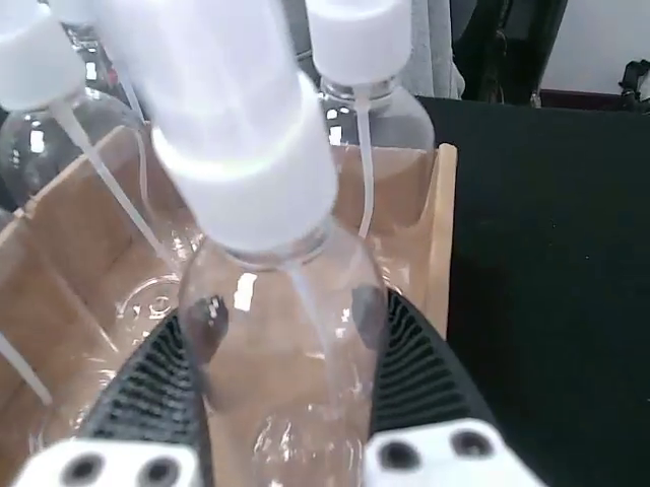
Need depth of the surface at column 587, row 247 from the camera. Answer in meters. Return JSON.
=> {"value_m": 0.208}
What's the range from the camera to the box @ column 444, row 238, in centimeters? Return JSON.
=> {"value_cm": 15.1}
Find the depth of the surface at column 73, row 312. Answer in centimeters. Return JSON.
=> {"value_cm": 19.1}
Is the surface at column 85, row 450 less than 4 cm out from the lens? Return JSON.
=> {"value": false}
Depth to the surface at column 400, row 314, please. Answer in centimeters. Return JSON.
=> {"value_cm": 11.6}
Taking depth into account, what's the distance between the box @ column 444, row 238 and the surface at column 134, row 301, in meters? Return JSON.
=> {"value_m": 0.131}
